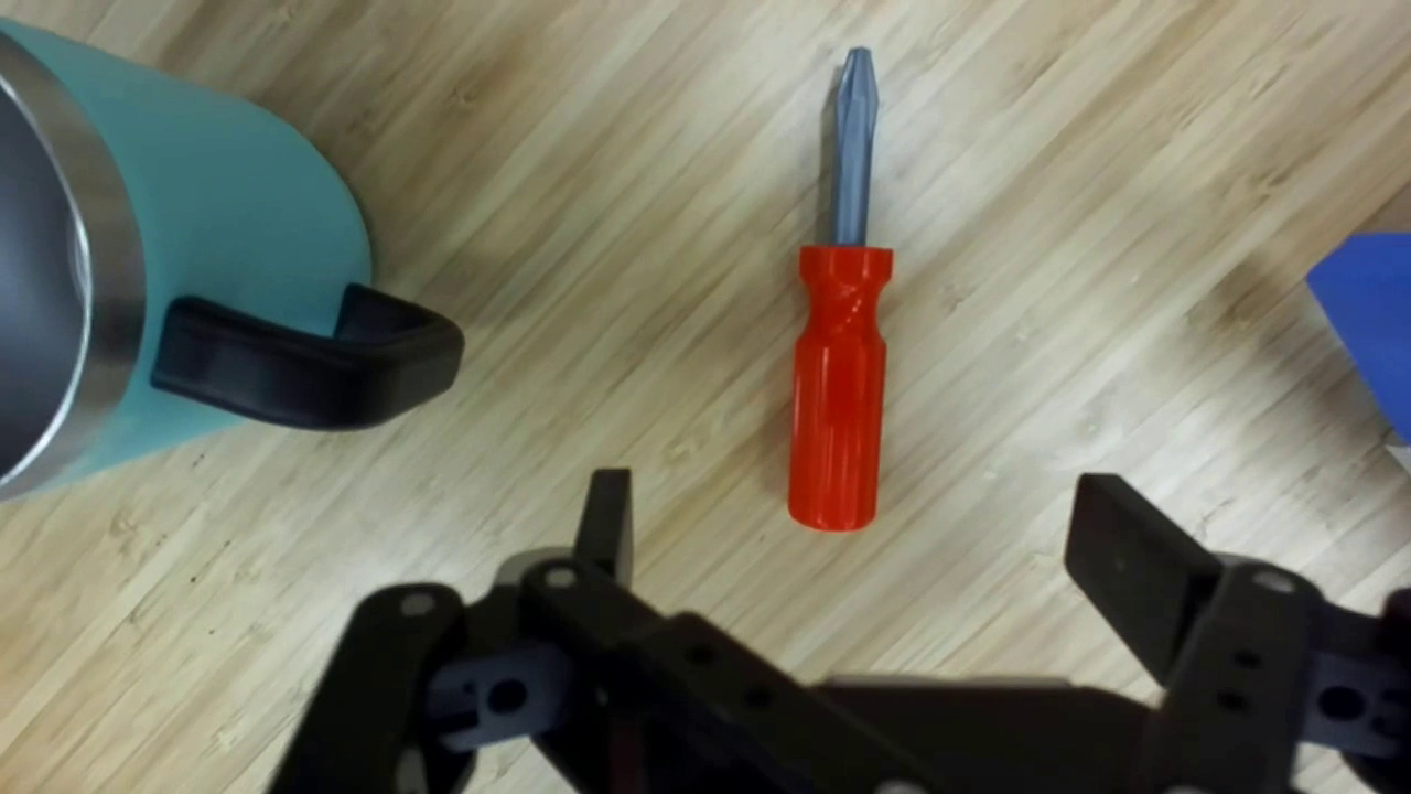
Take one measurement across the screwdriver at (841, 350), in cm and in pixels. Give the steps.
Real size ≈ 13.0 cm
Opposite edges: (831, 532), (858, 47)
Size in the image = √((858 - 831)² + (532 - 47)²) = 486 px
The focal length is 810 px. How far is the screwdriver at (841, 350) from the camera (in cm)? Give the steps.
Depth = focal length · real size / size in the image = 810 · 13.0 / 486 = 21.7 cm
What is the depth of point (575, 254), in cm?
23.2
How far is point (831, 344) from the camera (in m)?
0.217
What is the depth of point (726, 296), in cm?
23.4
